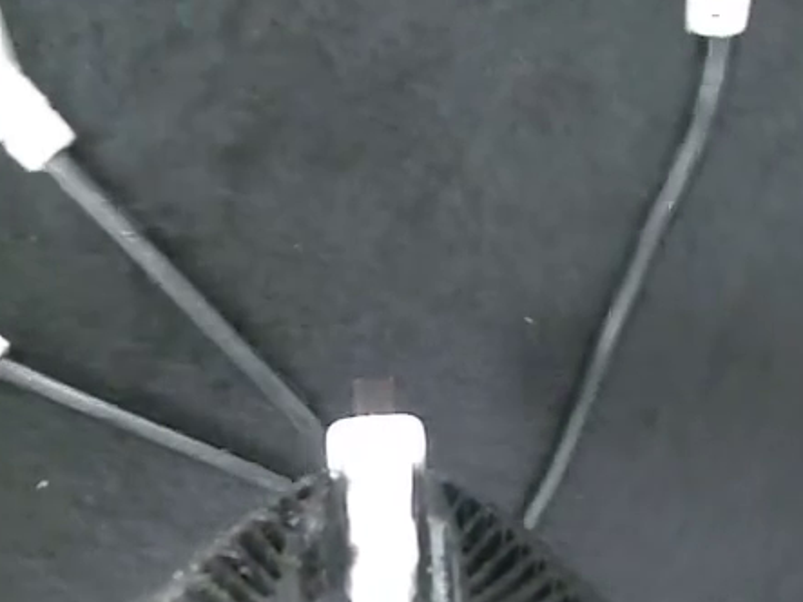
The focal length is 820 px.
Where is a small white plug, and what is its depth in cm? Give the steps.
Position in the image: (716, 4)
Opposite edges: (687, 3), (749, 3)
Apparent span = 749 − 687 = 62 px
Real span ≈ 1.1 cm
Distance = focal length × real span ÷ apparent span = 820 × 1.1 ÷ 62 = 14.5 cm
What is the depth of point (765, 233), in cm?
16.8
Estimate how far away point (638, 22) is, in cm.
15.5
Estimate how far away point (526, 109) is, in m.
0.159
